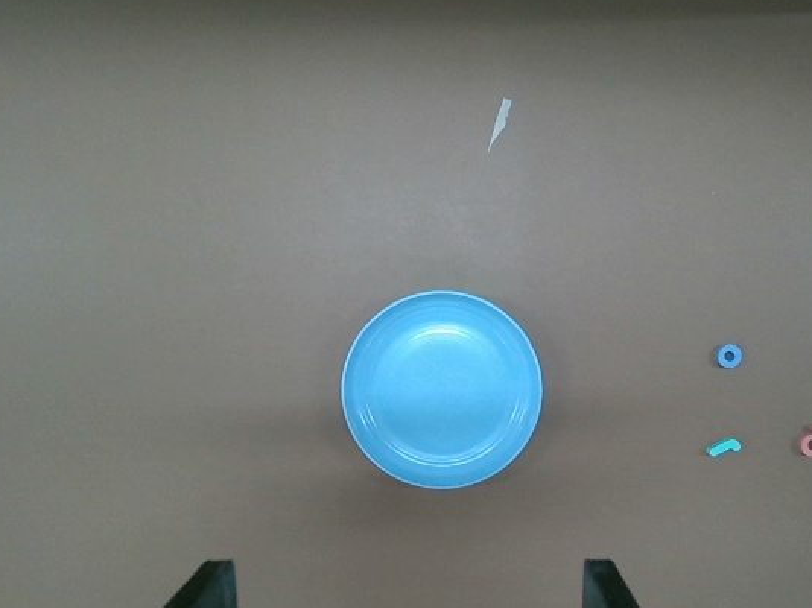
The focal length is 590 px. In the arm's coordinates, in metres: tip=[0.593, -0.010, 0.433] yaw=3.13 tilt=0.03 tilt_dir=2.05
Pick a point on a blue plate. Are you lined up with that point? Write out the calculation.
Blue plate: at (441, 374)
Going straight down, the gripper lands at: (432, 361)
Gap right in the image ≈ 0.010 m
Gap up in the image ≈ -0.014 m
Image right, in the arm's axes = (cos(yaw), sin(yaw)) = (cos(3.13), sin(3.13)) = (-1.000, 0.012)
Image up, in the arm's axes = (-sin(yaw), cos(yaw)) = (-0.012, -1.000)
Move = gap right * image right + gap up * image up = 0.010 * (-1.000, 0.012) + (-0.014) * (-0.012, -1.000) = (-0.010, 0.014) m
Goal = tip + move = (0.593, -0.010) + (-0.010, 0.014) = (0.583, 0.004) m
Distance to move = sqrt((-0.010)^2 + 0.014^2) = 0.017 m
Lined up (within 0.02 m)? 0.017 < 0.02, so yes
